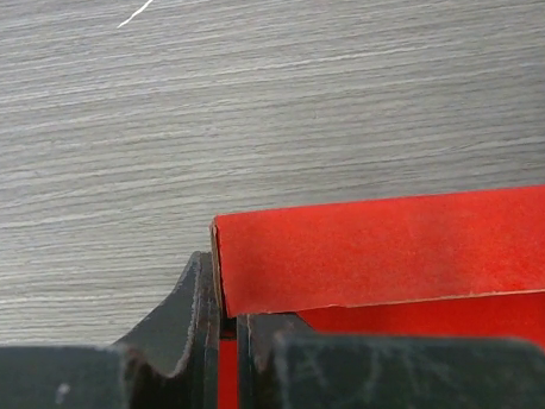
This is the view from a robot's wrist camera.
Operator: Please identify which of the spot at pixel (418, 171) and the spot at pixel (77, 4) is nearest the camera.
Robot: The spot at pixel (418, 171).
Operator: distance camera the spot at pixel (298, 158)
Robot: 0.208m.
Operator: Tell me the distance from the camera to the spot at pixel (494, 83).
Robot: 0.211m.
Operator: Distance of the spot at pixel (126, 213) from the lens?
Robot: 0.206m.
Operator: Can you see whether the spot at pixel (48, 326) or the spot at pixel (105, 92) is farther from the camera?
Robot: The spot at pixel (105, 92).
Operator: Estimate the distance that separates the spot at pixel (77, 4) and the spot at pixel (418, 171).
Robot: 0.197m.
